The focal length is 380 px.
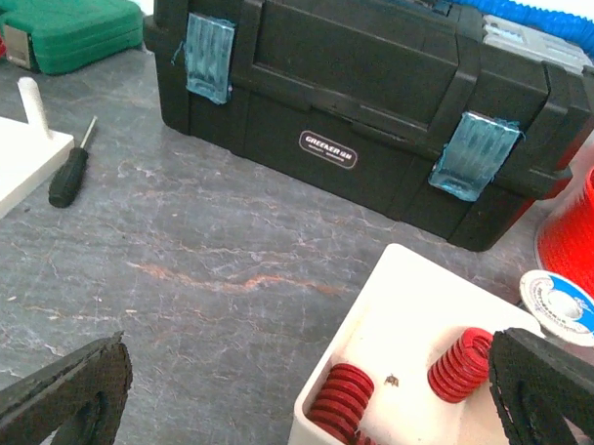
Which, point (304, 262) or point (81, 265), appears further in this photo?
point (304, 262)

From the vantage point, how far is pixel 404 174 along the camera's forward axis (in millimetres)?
354

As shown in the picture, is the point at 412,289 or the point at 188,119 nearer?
the point at 412,289

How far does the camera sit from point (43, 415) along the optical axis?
6.8 centimetres

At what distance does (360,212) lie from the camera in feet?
1.303

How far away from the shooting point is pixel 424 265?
26.1 centimetres

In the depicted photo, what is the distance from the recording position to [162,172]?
1.231ft

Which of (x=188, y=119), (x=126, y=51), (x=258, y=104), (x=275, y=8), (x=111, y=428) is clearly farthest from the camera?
(x=126, y=51)

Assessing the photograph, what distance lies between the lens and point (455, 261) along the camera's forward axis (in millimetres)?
375

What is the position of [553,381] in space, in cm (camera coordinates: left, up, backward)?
(-4.7, -2.9, -6.9)

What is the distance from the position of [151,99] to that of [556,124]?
42.8 centimetres

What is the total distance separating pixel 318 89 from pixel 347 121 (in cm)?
3.8

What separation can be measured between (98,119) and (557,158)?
448 millimetres

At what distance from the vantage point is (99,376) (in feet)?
0.279

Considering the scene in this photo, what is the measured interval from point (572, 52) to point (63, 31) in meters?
0.538

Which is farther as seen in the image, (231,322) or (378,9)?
(378,9)

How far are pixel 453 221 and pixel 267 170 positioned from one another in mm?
199

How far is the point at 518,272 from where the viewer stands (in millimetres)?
382

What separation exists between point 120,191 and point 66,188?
0.043 m

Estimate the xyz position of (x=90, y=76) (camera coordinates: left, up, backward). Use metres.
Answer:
(0.263, 0.186, -0.478)

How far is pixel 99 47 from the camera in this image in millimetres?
499

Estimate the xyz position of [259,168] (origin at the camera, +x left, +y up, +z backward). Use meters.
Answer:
(0.041, 0.059, -0.413)

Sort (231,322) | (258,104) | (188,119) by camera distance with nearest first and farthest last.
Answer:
(231,322)
(258,104)
(188,119)
